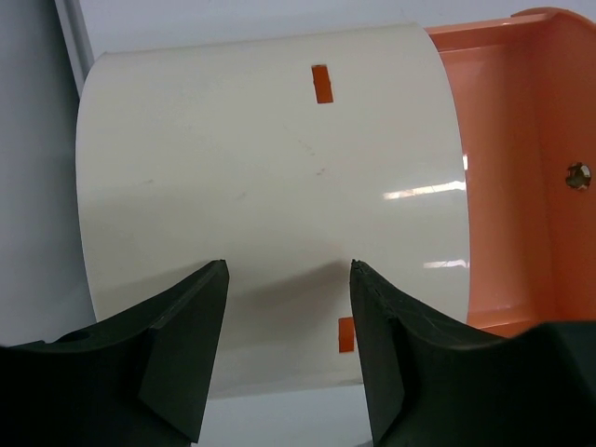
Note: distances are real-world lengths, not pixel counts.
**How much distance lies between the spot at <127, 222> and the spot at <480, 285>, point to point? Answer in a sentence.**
The actual distance between the spot at <127, 222> and the spot at <480, 285> is close to 201 mm.

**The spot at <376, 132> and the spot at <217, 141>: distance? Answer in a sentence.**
The 3D distance between the spot at <376, 132> and the spot at <217, 141> comes to 66 mm.

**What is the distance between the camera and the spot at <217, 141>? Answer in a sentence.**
From where the picture was taken, the spot at <217, 141> is about 150 mm away.

